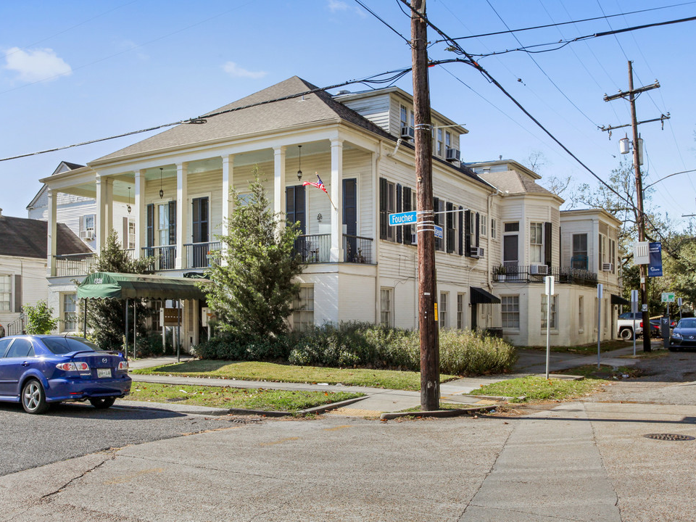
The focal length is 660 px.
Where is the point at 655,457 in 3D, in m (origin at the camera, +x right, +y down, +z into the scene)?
(3.75, 2.40, 8.21)

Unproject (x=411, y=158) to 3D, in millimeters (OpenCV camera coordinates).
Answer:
(2348, -3804, 24707)

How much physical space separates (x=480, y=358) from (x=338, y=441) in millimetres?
9251

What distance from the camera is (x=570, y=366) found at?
21.9 m

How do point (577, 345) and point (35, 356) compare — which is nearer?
point (35, 356)

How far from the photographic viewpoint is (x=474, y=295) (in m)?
29.8

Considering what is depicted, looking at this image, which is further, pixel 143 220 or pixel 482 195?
pixel 482 195

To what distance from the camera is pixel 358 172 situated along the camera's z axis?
75.8 feet

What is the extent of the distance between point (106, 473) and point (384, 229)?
54.6ft

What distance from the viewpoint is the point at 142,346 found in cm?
2314

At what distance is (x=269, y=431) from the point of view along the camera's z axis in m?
10.3

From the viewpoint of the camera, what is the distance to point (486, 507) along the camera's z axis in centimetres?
608

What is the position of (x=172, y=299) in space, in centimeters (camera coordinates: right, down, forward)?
(-584, 129, 2202)

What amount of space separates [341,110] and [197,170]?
6.36 meters

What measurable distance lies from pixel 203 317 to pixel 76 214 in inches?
858

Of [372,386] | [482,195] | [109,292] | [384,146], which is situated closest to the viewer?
[372,386]

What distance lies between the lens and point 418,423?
11190 mm

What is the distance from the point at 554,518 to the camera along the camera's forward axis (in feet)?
18.8

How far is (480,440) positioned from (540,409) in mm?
3745

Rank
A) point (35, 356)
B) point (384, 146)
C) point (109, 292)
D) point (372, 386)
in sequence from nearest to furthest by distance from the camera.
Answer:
point (35, 356) < point (372, 386) < point (109, 292) < point (384, 146)

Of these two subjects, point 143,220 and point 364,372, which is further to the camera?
point 143,220

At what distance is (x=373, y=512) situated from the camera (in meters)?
5.86

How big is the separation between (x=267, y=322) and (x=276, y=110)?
8.63 meters
